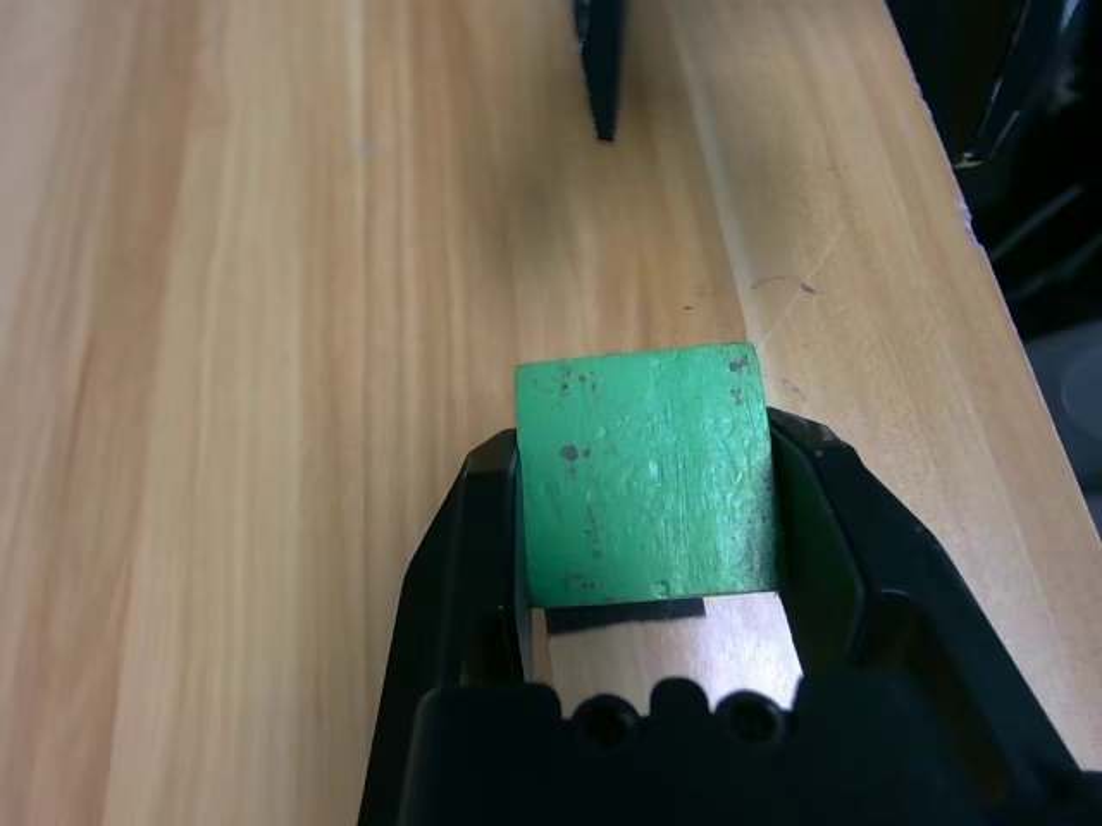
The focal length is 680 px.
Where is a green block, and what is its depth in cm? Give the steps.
Location: (644, 446)
Opposite edges: (637, 353), (656, 600)
Size in pixels = sqrt((656 - 637)**2 + (600 - 353)**2) = 248 px
True size ~ 4.3 cm
Depth = focal length * true size / size in pixels = 680 * 4.3 / 248 = 11.8 cm
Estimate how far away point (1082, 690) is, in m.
0.200
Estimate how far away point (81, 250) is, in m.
0.254
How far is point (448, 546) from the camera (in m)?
0.094
